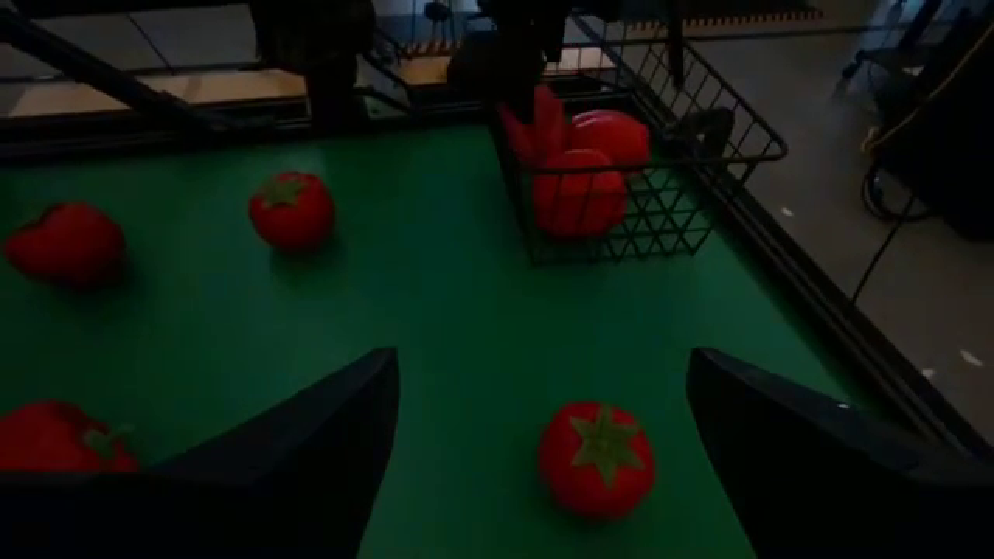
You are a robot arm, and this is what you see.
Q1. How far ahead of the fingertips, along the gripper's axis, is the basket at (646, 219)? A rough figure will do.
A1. approx. 402 millimetres

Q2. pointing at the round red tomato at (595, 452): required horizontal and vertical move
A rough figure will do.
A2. right by 43 millimetres, down by 132 millimetres

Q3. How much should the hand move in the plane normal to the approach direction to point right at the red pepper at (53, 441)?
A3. left by 254 millimetres, down by 122 millimetres

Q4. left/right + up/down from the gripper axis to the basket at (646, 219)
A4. right by 136 millimetres, down by 65 millimetres

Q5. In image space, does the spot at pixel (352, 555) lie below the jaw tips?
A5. yes

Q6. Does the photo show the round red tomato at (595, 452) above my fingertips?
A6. no

